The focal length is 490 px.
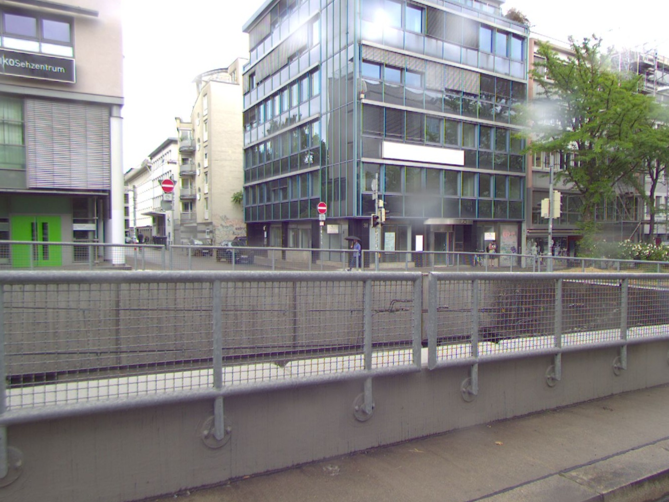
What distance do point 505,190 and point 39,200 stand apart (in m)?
27.7

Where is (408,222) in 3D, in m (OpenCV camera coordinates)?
(4.54, -1.65, 30.09)

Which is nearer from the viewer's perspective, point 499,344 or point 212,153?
point 499,344

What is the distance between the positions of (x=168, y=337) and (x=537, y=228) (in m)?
32.2

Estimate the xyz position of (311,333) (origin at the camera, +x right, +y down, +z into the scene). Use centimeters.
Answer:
(-58, 195, 1214)

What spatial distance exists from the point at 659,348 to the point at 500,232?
99.7 ft

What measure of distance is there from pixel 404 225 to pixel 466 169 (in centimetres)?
615

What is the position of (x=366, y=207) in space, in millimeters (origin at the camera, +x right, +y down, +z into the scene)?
(1832, -2377, 27827)

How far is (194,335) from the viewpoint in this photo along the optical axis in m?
10.6

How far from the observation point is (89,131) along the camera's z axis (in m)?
20.3

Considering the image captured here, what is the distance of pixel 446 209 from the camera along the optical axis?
102 feet

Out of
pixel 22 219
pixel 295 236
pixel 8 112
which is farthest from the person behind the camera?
pixel 295 236

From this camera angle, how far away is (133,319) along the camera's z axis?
997 cm

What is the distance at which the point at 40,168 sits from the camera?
19551mm

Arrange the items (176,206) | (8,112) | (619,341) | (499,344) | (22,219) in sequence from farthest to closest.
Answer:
1. (176,206)
2. (22,219)
3. (8,112)
4. (499,344)
5. (619,341)

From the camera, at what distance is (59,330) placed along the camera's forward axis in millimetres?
9342

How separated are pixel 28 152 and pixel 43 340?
43.3 feet

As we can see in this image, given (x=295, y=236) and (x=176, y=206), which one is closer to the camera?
(x=295, y=236)

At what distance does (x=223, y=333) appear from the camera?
431 inches

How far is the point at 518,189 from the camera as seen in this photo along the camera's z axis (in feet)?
114

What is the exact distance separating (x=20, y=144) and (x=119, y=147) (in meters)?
3.59

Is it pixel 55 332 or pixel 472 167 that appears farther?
pixel 472 167

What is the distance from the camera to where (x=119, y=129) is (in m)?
20.7
